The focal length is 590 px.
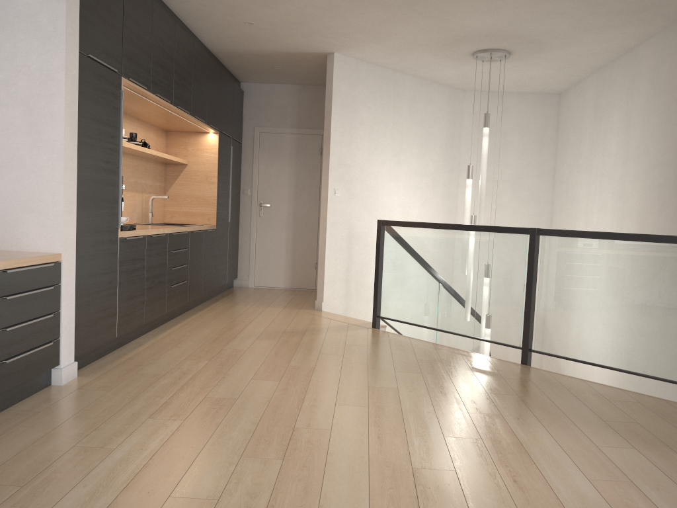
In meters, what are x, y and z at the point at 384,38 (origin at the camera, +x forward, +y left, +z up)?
(5.51, -0.43, 2.02)

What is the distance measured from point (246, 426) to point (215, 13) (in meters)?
3.68

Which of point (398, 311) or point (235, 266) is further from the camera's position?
point (235, 266)

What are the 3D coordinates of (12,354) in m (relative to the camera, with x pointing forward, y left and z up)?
(2.86, 1.59, -0.49)

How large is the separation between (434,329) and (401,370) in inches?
40.4

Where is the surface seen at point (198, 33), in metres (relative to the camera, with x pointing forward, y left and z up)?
(5.62, 1.35, 2.11)

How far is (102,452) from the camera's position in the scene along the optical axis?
245 cm

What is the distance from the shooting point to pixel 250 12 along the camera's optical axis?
4.94 m

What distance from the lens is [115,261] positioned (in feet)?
13.1

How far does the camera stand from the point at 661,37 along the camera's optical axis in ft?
16.2

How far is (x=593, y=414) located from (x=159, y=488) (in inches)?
91.7

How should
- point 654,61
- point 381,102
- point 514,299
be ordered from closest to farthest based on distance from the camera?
point 514,299
point 654,61
point 381,102

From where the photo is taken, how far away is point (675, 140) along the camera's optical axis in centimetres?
464

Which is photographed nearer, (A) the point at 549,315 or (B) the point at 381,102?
(A) the point at 549,315

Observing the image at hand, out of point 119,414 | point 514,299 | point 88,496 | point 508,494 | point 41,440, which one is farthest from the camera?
point 514,299

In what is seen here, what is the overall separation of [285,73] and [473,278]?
3.82 meters

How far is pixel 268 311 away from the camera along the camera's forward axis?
604 centimetres

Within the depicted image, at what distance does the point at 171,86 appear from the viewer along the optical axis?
493cm

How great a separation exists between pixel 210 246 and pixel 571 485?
481cm

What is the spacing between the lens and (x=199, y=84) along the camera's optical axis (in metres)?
5.72

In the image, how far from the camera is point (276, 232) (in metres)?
7.82

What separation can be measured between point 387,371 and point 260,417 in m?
1.22

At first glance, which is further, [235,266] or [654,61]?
[235,266]
